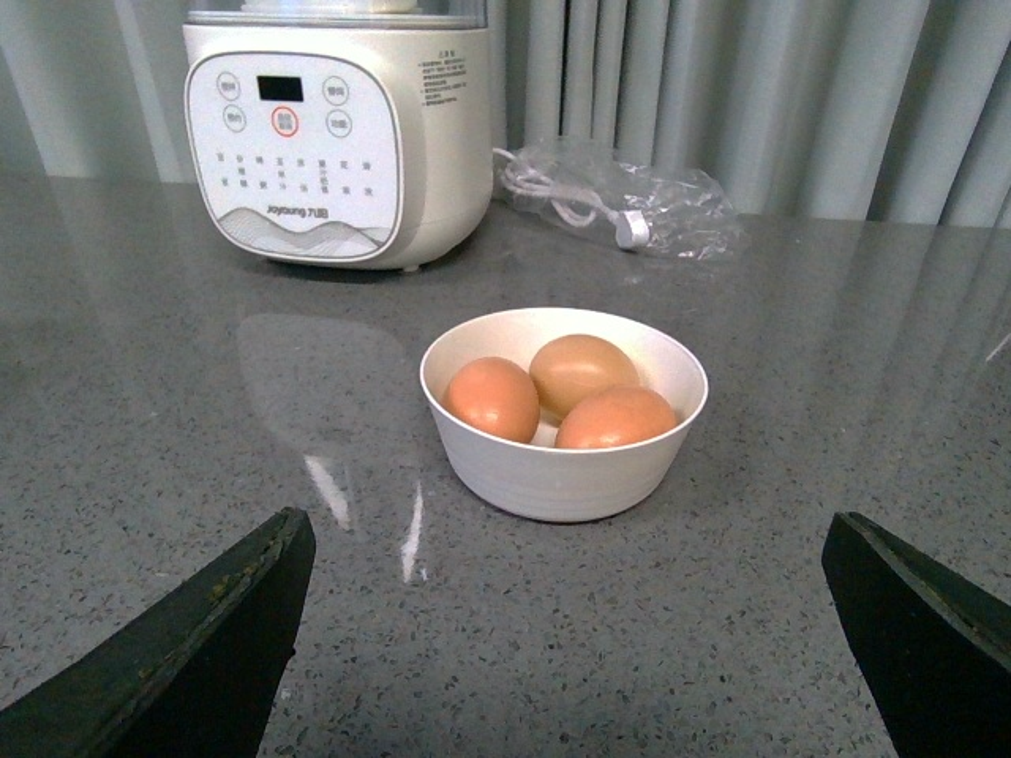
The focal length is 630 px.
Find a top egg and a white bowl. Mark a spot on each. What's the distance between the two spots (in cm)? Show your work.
Top egg: pixel (574, 367), depth ≈ 27.9 cm
White bowl: pixel (542, 482), depth ≈ 22.7 cm
Gap across the image ≈ 4.6 cm
Depth gap = 27.9 − 22.7 = 5.2 cm
Straight-line distance = √(gap across the image² + depth gap²) = √(4.6² + 5.2²) = 6.9 cm
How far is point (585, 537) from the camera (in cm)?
24.5
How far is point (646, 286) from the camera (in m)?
0.472
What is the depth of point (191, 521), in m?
0.247
